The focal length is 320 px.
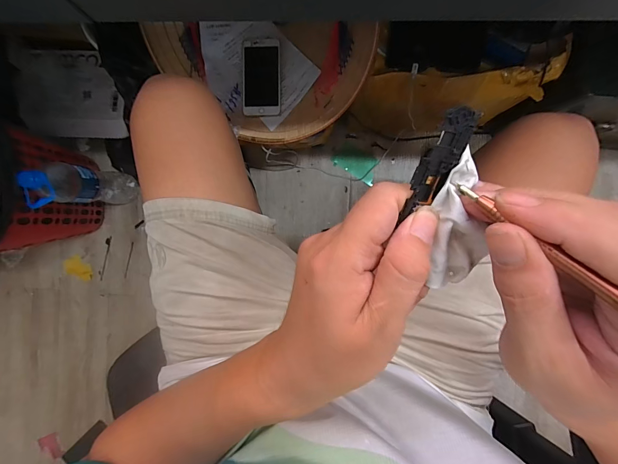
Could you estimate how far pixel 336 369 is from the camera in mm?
163

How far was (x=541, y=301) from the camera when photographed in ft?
0.433

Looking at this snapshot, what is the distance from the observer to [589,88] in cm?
53.2

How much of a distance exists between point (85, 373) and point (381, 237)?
1.108 meters

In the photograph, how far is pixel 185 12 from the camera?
743 mm

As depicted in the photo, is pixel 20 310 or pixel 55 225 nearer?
pixel 55 225

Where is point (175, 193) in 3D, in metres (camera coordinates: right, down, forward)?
(-0.153, -0.044, 0.360)

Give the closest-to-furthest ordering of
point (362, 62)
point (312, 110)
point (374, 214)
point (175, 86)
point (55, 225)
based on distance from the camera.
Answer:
point (374, 214) → point (175, 86) → point (362, 62) → point (312, 110) → point (55, 225)

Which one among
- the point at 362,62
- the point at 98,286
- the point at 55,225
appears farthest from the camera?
the point at 98,286

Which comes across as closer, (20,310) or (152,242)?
(152,242)

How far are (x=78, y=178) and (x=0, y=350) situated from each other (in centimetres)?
66.2

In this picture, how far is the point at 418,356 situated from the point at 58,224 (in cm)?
81.1

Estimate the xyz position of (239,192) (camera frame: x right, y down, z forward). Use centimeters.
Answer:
(-9.3, -5.3, 42.1)

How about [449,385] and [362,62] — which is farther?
[362,62]

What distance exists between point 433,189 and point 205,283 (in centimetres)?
28.5

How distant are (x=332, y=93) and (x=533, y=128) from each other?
1.108 ft

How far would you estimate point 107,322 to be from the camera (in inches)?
35.94

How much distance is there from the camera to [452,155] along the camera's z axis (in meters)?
0.152

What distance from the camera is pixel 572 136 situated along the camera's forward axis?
345 mm

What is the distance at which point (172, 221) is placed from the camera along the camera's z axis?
35.9cm

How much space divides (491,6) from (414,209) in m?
0.429

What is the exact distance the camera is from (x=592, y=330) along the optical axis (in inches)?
5.31

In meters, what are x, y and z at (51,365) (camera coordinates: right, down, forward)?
(-0.753, 0.390, 0.920)
